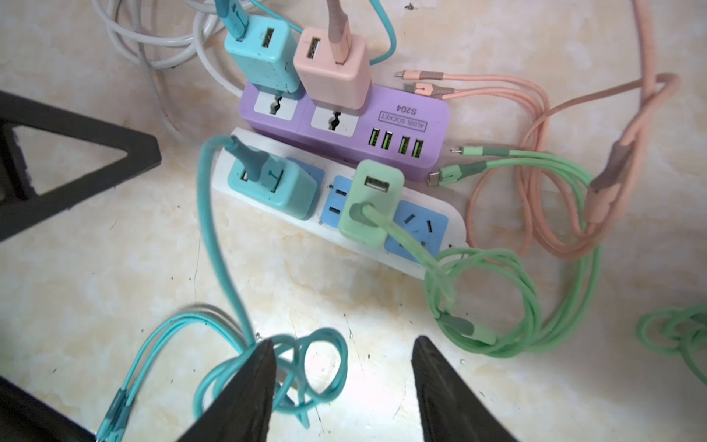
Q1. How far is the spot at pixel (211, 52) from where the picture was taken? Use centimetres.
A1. 24.7 cm.

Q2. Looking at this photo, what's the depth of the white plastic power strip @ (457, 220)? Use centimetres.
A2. 16.2 cm.

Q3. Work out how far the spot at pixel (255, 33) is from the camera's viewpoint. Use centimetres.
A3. 15.0 cm.

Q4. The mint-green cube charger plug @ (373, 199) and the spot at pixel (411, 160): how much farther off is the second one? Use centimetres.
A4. 4.4 cm.

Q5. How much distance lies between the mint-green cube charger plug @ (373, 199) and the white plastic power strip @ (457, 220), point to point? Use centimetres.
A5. 7.0 cm.

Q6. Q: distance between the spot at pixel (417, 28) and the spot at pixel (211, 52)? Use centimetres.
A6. 19.9 cm.

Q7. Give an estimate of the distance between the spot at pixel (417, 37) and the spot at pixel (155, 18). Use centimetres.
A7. 27.6 cm.

